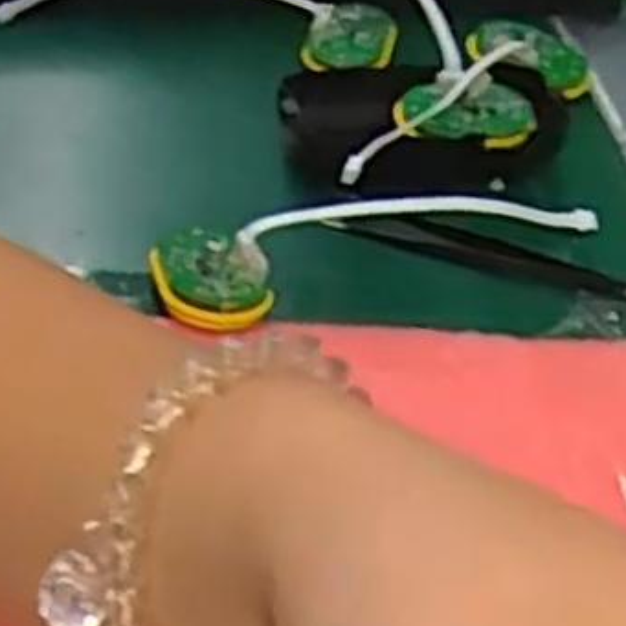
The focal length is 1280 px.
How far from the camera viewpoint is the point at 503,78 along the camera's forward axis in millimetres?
525

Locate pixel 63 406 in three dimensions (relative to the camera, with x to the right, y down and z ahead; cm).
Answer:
(-5.3, 2.0, 27.4)

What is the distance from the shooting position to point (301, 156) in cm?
50.4

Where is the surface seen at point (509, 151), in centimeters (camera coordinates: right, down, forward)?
(7.6, -6.3, 49.9)

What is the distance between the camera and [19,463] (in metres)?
0.28

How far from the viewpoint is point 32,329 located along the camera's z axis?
274 millimetres

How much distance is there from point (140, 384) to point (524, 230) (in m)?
0.24

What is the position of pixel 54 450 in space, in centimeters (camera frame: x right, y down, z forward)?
(-5.6, 3.0, 27.8)

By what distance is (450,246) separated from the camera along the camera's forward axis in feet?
1.54

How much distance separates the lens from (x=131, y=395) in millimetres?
265

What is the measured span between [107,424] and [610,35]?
0.41 metres

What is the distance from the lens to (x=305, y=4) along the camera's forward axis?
548 millimetres

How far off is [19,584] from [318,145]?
24.7 centimetres

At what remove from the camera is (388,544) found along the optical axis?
16.2 centimetres

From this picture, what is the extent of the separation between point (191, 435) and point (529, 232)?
289 millimetres

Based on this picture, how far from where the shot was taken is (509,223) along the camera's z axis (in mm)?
465
